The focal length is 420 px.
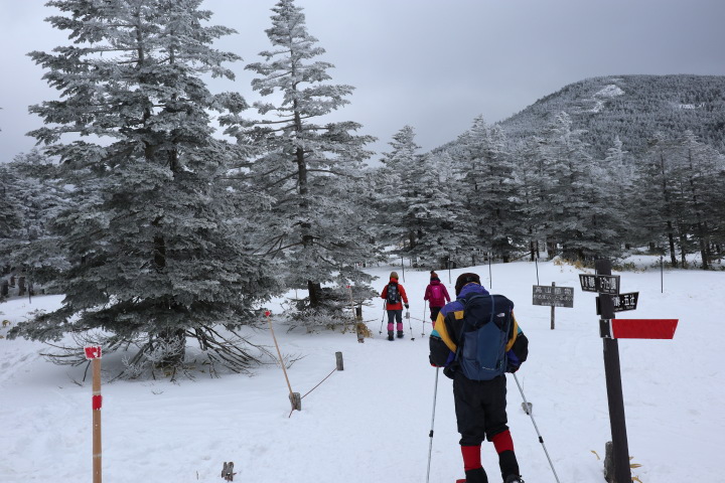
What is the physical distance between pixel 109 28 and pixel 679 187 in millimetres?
35213

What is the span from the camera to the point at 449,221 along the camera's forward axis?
116 feet

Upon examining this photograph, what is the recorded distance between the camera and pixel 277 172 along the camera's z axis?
15359 millimetres

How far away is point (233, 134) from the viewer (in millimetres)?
13477

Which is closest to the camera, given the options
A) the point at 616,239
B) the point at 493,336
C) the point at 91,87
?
the point at 493,336

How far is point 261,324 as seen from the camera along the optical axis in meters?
15.8

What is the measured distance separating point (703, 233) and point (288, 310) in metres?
29.8

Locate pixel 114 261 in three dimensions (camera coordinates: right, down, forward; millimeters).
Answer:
(-5183, 410, 8781)

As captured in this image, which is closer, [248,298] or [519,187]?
[248,298]

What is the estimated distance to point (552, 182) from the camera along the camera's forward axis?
1249 inches

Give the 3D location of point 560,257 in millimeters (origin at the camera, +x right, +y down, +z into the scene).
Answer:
(14220, 1122, 30219)

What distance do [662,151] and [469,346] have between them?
34179 millimetres

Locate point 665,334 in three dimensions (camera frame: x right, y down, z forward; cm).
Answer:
(301, 93, 418)

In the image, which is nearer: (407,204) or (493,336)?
(493,336)

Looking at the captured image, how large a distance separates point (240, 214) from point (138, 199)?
13.8 ft

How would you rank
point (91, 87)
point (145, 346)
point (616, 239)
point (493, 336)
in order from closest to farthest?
1. point (493, 336)
2. point (91, 87)
3. point (145, 346)
4. point (616, 239)

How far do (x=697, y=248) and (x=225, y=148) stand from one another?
34.1m

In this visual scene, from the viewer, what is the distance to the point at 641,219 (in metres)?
31.2

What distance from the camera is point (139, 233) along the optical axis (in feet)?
28.8

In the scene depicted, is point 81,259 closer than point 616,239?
Yes

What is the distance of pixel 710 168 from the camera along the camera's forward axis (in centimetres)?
2948

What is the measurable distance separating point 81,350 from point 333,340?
22.9 ft

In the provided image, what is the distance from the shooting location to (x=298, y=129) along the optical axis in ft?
48.2
